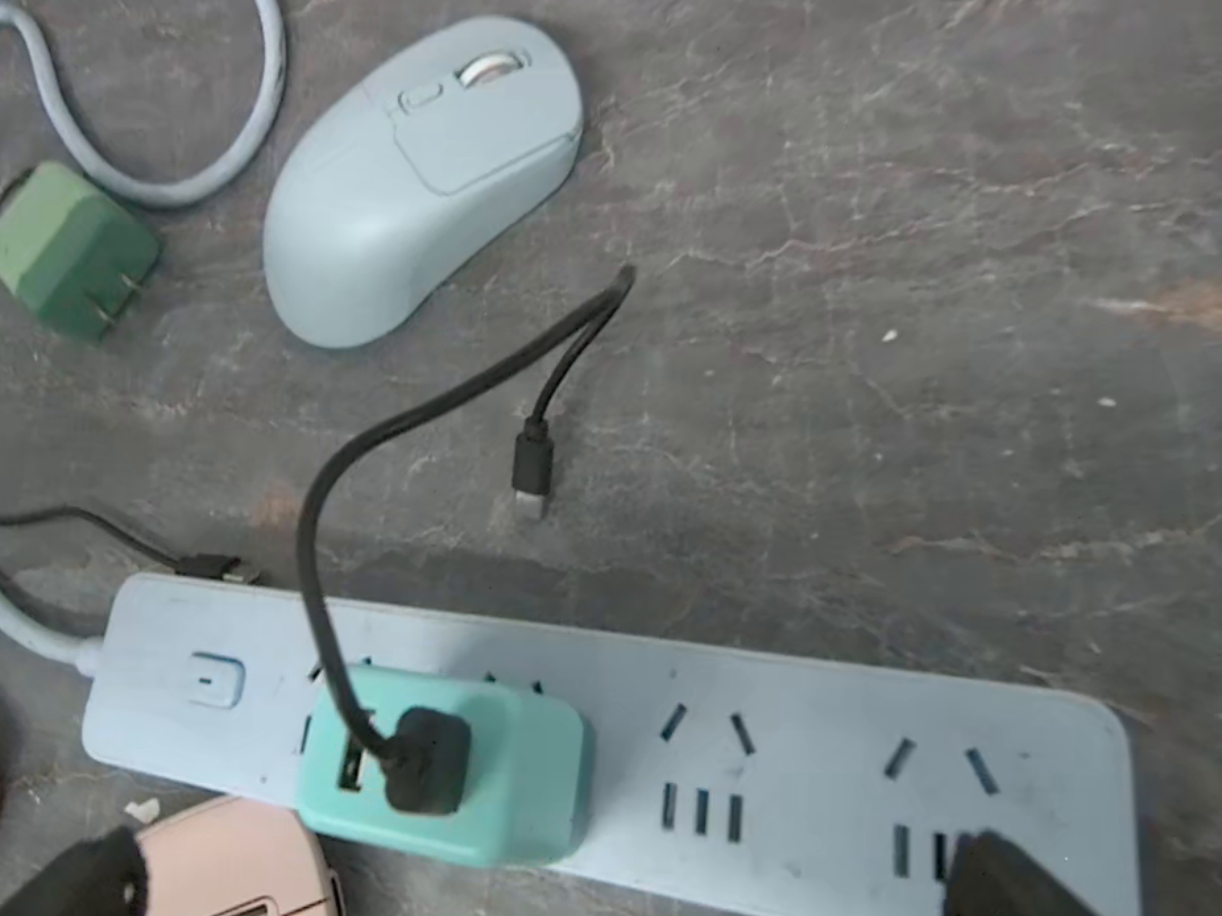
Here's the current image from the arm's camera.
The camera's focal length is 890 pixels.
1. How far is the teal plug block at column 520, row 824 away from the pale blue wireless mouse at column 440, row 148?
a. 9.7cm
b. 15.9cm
b
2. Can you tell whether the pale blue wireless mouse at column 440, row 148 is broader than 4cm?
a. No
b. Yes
b
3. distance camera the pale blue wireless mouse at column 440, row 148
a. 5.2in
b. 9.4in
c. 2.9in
b
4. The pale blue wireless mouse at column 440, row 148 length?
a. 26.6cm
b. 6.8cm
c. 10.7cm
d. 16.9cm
c
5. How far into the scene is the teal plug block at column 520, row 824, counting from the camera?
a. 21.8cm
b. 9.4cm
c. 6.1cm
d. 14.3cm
d
